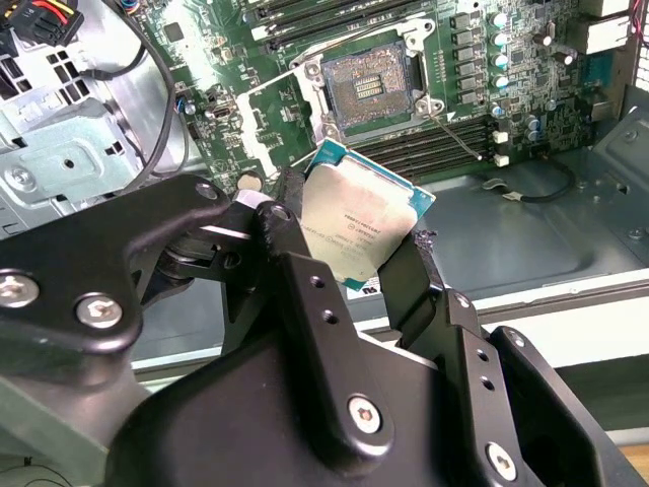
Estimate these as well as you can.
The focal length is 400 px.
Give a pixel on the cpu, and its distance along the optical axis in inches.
[354, 215], 5.7 inches
